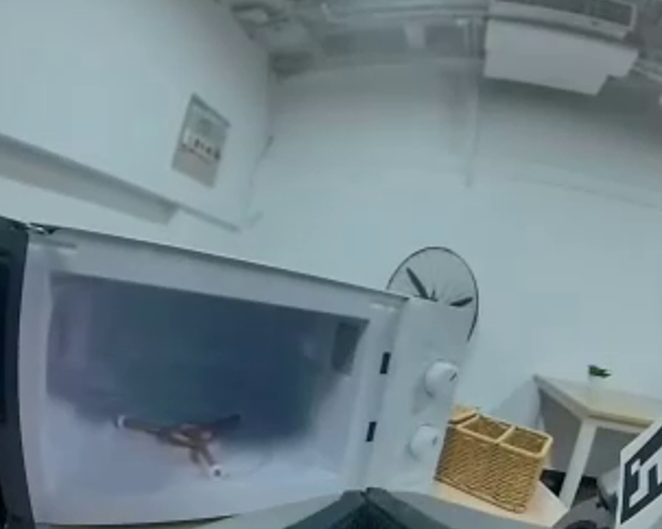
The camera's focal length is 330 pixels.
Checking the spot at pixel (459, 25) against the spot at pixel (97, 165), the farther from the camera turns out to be the spot at pixel (459, 25).
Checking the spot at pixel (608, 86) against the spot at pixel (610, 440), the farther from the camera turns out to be the spot at pixel (608, 86).
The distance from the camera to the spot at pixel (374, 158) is 2.64m.
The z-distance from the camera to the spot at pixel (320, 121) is 2.89m.
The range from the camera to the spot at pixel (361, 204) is 2.60m.
